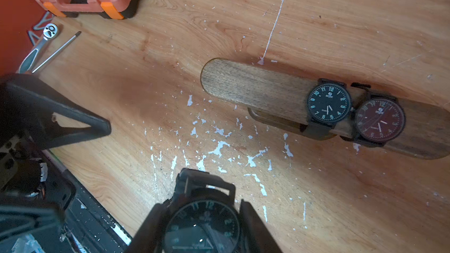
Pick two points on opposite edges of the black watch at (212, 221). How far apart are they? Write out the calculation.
True size ≈ 3.2 cm
Edges: (169, 219), (240, 223)
Size in the image = √((240 - 169)² + (223 - 219)²) = 71 px
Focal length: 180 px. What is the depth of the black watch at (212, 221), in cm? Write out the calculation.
Depth = focal length × true size / size in the image = 180 × 3.2 / 71 = 8.1 cm
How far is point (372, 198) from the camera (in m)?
0.228
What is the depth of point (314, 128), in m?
0.195
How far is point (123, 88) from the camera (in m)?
0.372
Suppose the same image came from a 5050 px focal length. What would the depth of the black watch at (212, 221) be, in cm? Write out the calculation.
Depth = focal length × true size / size in the image = 5050 × 3.2 / 71 = 227.6 cm
